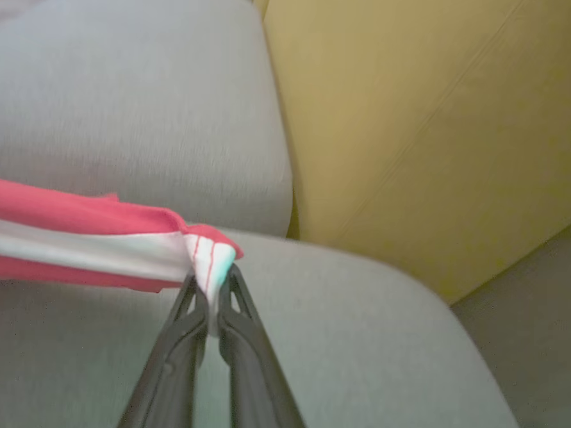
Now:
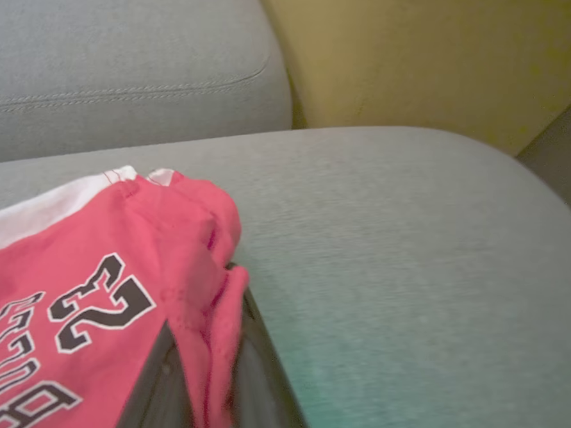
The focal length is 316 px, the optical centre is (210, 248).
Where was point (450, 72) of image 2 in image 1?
[410, 230]
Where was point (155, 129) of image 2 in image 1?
[185, 208]
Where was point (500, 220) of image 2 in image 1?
[420, 346]
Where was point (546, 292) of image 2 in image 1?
[441, 404]
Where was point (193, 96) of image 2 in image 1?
[221, 194]
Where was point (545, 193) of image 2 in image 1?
[458, 335]
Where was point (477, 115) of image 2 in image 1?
[427, 263]
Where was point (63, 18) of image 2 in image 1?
[139, 108]
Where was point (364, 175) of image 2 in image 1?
[334, 290]
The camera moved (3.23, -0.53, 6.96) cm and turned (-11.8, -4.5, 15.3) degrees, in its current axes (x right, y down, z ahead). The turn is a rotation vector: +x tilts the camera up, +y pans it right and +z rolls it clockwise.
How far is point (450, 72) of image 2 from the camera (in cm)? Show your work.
Same point in image 1: (410, 230)
Lens distortion: too large to triangulate
Depth by eye: about 29.0 cm
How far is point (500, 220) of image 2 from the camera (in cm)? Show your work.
Same point in image 1: (420, 346)
Lens distortion: too large to triangulate
Depth by eye: about 18.4 cm
